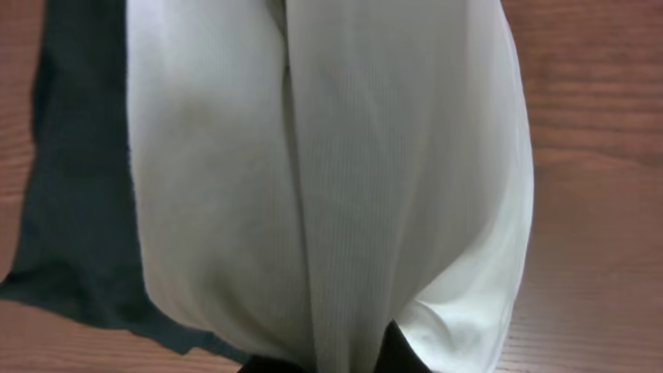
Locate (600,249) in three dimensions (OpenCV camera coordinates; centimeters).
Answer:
(20.2, 4.7, 25.2)

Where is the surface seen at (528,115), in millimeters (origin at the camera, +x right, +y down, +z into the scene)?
(144, -53, 246)

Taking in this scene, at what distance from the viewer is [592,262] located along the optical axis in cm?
25.5

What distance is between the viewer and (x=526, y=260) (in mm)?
263

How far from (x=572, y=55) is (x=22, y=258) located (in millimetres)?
387

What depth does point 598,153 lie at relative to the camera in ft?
0.79

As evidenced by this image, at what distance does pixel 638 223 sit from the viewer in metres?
0.24

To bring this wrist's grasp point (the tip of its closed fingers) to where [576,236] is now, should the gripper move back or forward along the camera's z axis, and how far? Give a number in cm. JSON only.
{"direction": "forward", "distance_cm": 15.9}

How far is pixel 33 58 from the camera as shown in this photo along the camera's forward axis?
1.012 ft

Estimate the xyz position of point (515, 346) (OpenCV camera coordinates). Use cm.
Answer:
(15.0, 13.1, 27.5)

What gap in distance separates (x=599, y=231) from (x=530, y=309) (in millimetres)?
79

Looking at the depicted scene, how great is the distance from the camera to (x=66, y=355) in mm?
362

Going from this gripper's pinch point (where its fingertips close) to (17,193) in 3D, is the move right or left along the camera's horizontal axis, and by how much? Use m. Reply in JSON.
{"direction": "left", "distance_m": 0.321}

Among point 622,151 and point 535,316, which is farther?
point 535,316

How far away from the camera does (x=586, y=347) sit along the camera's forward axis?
266 millimetres

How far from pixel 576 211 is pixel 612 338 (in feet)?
0.35

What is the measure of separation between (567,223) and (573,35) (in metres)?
0.14

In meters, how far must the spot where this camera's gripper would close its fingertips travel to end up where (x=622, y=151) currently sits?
0.26

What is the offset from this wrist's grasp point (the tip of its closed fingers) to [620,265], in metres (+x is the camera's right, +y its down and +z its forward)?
(0.217, 0.025, 0.157)

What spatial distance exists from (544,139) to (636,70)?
0.234 feet

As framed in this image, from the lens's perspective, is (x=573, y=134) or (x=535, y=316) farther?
(x=535, y=316)

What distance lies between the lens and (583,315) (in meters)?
0.26

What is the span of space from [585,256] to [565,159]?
7.8 cm

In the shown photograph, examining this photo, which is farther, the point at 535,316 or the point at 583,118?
the point at 535,316

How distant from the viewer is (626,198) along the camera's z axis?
0.24 metres
